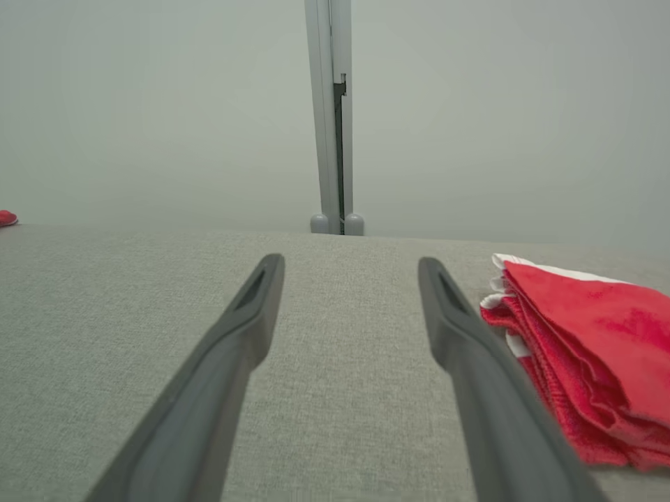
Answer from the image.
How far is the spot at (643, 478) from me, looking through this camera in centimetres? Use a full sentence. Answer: In this image, the depth of the spot at (643, 478) is roughly 16.1 centimeters.
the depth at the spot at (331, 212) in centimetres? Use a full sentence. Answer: From the lens, the spot at (331, 212) is about 68.4 centimeters away.
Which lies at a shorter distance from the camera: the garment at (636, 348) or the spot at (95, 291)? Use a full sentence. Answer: In the comparison between the garment at (636, 348) and the spot at (95, 291), the closer to the camera is the garment at (636, 348).
